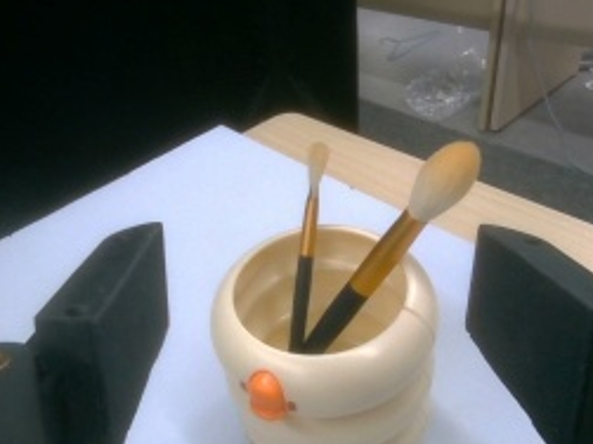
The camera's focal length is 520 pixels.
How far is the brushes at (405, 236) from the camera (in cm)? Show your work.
True size ≈ 11.1 cm
Endpoints: (337, 337), (470, 142)
Size in the image = √((470 − 337)² + (337 − 142)²) = 236 px
Depth = focal length × true size / size in the image = 520 × 11.1 / 236 = 24.5 cm
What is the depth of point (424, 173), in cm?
21.5
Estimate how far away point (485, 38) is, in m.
2.217
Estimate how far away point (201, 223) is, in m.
0.440
